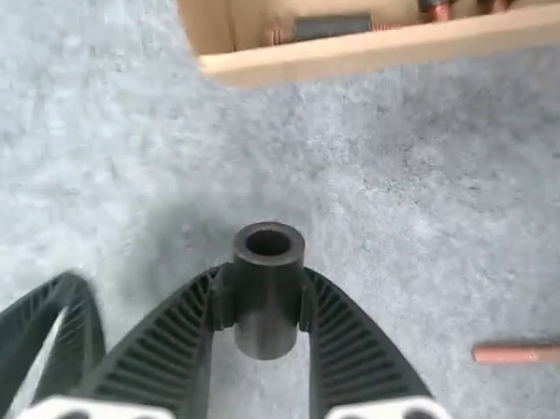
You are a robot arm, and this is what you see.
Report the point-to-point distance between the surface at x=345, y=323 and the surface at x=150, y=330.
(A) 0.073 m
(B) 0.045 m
B
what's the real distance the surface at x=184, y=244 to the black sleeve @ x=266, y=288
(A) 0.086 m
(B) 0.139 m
B
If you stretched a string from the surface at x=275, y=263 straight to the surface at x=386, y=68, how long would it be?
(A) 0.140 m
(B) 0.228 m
A
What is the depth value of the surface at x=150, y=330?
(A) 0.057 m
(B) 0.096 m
B
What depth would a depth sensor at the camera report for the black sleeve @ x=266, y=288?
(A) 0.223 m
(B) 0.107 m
B
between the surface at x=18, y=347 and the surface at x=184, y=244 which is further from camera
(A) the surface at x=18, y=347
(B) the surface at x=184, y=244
B
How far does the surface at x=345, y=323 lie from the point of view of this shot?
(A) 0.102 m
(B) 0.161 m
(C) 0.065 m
A
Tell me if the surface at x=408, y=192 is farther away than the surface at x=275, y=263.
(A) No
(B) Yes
B
